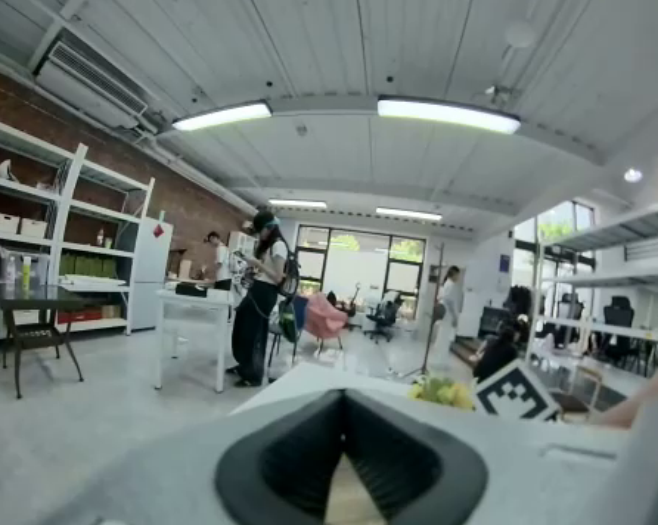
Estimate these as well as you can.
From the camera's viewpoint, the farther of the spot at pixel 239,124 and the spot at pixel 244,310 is the spot at pixel 239,124.
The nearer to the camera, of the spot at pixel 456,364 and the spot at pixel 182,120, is the spot at pixel 182,120.
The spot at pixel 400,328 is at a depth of 442 centimeters.
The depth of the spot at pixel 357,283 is 459 centimeters.
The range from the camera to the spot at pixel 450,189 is 338 centimeters.
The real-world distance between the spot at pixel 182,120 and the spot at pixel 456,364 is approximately 499 centimeters.
